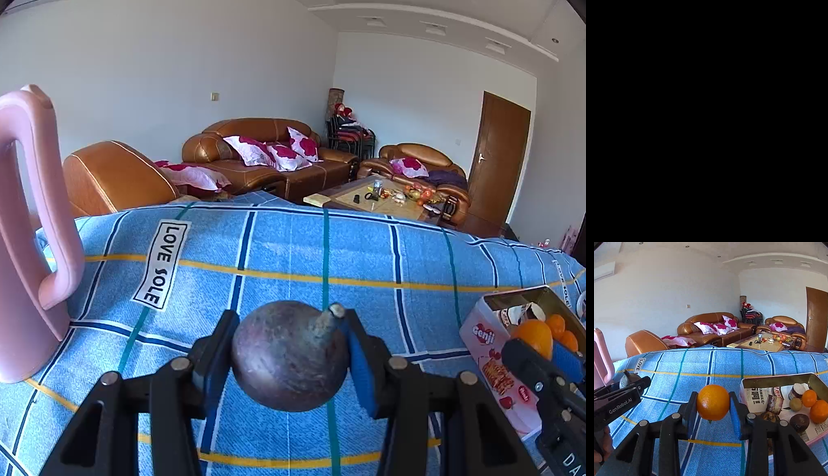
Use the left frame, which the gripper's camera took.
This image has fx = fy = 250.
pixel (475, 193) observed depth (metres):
3.25
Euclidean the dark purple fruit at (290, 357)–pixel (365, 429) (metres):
0.11
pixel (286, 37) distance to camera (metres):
2.55
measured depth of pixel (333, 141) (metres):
3.66
